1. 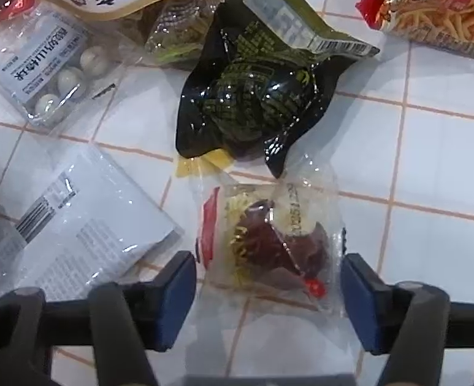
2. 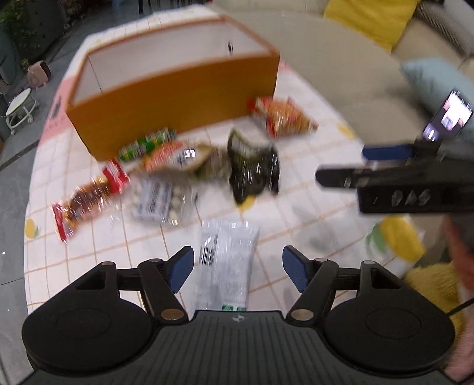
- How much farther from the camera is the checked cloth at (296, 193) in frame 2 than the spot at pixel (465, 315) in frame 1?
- 19.3 centimetres
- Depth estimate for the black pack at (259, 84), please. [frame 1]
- 18.1 centimetres
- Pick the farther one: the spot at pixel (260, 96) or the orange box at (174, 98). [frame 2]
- the spot at pixel (260, 96)
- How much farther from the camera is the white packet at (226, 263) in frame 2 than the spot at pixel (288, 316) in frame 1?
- 5.5 centimetres
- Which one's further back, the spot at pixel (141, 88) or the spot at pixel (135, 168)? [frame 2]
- the spot at pixel (135, 168)
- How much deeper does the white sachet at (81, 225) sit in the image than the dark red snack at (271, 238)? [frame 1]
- 5.8 centimetres
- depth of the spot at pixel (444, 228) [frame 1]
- 17.6 centimetres
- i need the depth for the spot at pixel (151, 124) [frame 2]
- 26.5 centimetres
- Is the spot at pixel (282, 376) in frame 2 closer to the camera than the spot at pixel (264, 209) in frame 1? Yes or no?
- yes
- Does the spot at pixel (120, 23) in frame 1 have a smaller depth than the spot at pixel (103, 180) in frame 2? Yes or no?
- yes
